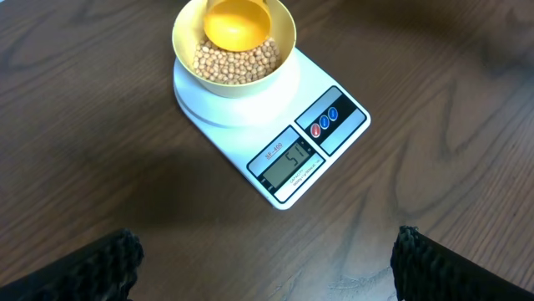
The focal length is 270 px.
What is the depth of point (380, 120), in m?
0.324
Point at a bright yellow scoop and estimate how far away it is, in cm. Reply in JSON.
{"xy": [238, 17], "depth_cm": 26.3}
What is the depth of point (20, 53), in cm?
34.6
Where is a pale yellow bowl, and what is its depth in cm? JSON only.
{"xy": [188, 29], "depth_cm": 27.9}
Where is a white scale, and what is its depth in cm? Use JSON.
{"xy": [282, 130], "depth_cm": 29.3}
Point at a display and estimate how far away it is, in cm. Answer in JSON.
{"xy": [295, 155], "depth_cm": 28.9}
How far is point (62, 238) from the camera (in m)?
0.272
